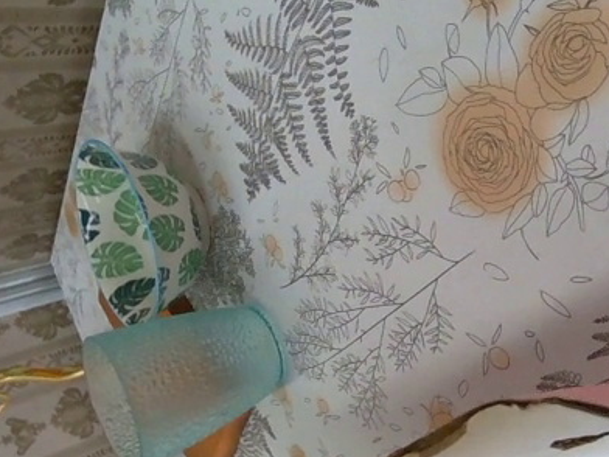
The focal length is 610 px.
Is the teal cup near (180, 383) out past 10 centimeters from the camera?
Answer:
Yes.
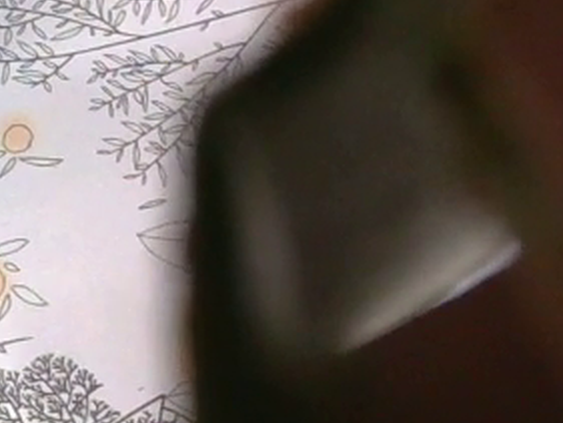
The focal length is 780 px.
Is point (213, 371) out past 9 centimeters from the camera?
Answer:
Yes.
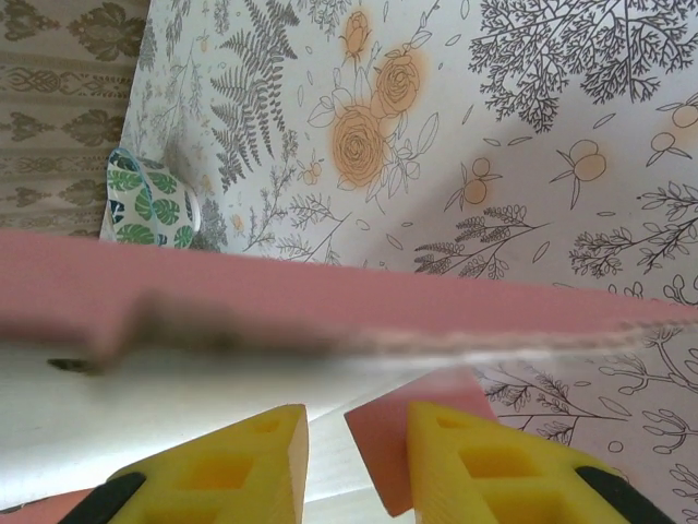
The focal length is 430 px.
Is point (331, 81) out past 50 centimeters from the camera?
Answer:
No.
